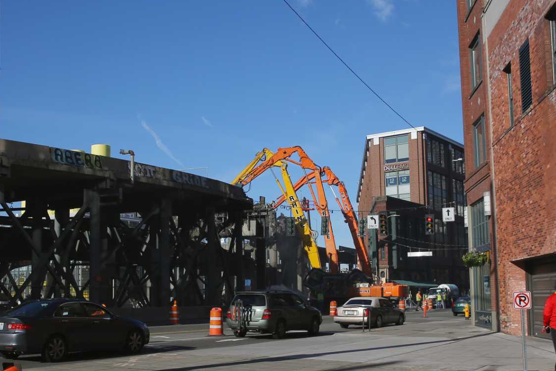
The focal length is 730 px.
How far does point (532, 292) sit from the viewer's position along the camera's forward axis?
2438 centimetres

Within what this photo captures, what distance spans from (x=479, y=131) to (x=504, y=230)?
6.58 metres

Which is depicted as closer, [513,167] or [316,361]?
[316,361]

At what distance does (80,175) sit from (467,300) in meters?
27.0

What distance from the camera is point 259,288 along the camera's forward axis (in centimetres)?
6302

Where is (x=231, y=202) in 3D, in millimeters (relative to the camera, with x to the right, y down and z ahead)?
(-3462, 1288, 54336)

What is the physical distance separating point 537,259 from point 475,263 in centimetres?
776

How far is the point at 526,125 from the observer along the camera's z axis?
23023 millimetres

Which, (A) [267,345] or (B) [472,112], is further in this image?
(B) [472,112]

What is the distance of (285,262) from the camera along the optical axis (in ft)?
227

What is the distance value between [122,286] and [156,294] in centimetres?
384

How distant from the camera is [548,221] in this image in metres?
20.9

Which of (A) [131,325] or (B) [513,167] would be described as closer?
(A) [131,325]

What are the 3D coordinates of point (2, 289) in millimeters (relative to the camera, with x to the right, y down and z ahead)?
(-16889, 6357, 43809)

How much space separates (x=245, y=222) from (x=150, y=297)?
12.2 metres

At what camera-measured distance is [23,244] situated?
176 ft

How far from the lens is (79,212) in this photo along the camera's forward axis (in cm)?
4057

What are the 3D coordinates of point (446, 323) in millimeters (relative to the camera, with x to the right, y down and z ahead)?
(8658, 7135, 37627)

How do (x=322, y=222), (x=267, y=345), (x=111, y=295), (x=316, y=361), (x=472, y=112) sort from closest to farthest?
(x=316, y=361) < (x=267, y=345) < (x=472, y=112) < (x=111, y=295) < (x=322, y=222)

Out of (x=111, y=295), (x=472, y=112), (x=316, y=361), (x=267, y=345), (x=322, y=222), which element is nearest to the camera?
(x=316, y=361)

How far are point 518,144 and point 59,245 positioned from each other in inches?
1120

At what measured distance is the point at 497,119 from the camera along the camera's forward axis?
27.3 metres

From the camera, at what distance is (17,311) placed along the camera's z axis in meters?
16.8
